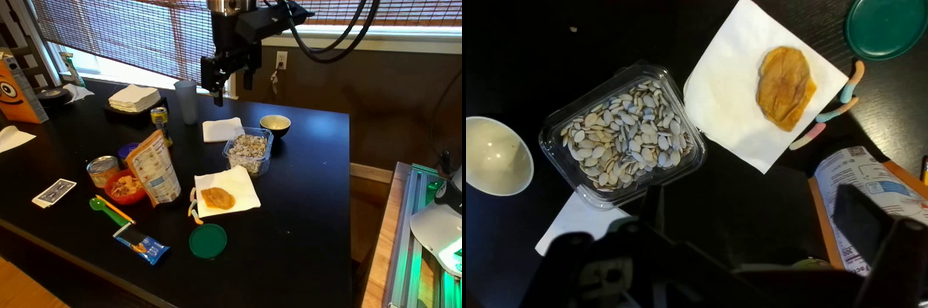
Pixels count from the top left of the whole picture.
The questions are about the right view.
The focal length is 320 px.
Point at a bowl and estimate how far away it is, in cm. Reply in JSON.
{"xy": [490, 156], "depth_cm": 47.0}
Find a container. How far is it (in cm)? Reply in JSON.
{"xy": [627, 140], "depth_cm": 43.6}
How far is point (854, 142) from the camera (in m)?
0.44
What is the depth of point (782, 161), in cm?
46.1
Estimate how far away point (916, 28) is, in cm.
37.5
